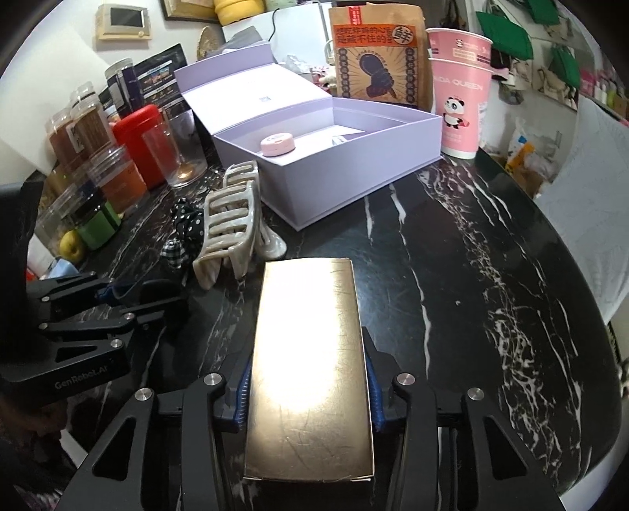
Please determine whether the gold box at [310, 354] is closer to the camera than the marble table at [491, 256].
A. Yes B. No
A
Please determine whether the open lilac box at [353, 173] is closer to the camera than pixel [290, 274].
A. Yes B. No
B
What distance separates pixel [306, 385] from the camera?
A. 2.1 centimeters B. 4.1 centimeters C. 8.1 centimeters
C
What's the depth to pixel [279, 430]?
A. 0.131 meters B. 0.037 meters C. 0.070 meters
C
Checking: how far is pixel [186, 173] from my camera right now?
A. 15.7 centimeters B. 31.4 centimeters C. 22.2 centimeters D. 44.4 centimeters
B
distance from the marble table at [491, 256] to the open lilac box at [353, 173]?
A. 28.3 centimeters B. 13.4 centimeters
B
